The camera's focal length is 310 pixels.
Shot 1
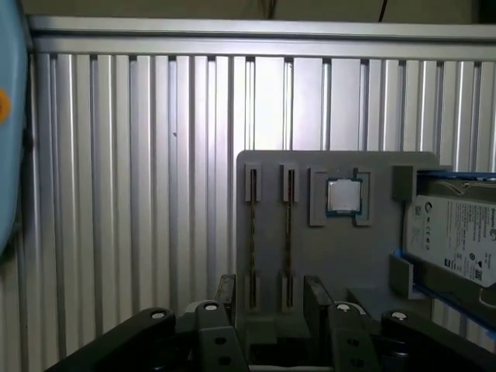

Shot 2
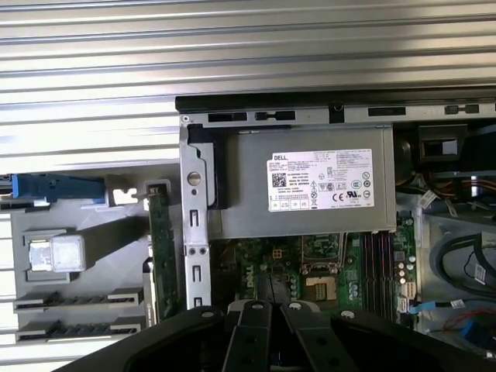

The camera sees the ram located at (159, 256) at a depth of 311 millimeters.
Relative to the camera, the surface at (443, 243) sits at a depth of 377 millimeters.
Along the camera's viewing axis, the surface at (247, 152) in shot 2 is 223 millimeters out.
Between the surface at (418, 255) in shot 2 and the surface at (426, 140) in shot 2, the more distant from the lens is the surface at (418, 255) in shot 2.
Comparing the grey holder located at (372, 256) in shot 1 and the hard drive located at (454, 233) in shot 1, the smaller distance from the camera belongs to the hard drive.
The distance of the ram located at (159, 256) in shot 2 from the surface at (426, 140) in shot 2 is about 261 millimeters.
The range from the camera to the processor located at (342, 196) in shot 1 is 301 millimeters.
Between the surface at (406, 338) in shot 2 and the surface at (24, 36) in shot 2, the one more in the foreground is the surface at (406, 338) in shot 2.
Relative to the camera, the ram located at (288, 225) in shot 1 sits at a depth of 310 millimeters.
